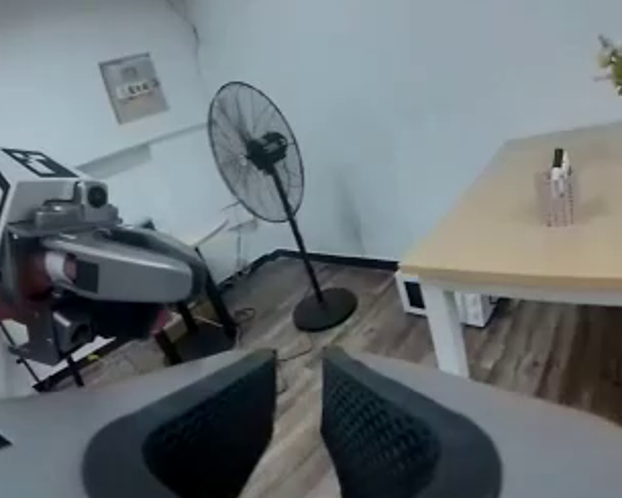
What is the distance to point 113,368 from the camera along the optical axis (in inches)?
79.04

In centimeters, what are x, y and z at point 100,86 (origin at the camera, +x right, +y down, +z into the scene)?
(-165.2, -121.4, 188.4)

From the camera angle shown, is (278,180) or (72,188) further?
(278,180)

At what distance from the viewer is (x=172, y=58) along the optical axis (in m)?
2.20

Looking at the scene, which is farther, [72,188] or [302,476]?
[302,476]

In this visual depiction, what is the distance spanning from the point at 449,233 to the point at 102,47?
2.77 m

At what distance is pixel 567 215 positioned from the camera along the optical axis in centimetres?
46.3

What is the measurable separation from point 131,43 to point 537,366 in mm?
3304

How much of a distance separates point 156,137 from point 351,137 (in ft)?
5.29

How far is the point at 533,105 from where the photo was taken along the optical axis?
40.01 inches

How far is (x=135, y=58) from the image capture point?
2.01m

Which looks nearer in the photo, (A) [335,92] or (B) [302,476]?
(B) [302,476]

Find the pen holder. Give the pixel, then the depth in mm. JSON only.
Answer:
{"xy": [557, 192], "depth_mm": 460}

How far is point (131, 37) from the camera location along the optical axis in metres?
1.95

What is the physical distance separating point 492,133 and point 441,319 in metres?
1.01

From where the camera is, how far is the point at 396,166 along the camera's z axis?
5.409 ft

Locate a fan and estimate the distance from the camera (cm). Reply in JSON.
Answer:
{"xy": [253, 152], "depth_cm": 148.5}

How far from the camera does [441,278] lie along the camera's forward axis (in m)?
0.55

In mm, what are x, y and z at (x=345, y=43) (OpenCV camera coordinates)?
(200, -1103, 1435)
